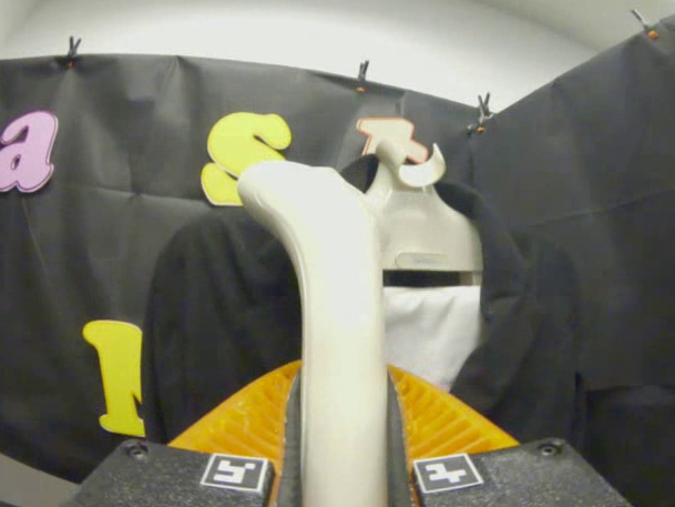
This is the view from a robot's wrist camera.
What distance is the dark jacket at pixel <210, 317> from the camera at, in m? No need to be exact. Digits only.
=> 0.24
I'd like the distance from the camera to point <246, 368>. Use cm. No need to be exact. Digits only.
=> 23
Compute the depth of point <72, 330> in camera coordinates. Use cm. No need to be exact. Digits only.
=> 59
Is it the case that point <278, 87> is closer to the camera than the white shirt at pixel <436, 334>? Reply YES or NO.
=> NO
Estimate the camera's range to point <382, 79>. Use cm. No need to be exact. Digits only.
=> 91
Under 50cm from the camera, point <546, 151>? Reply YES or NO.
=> NO
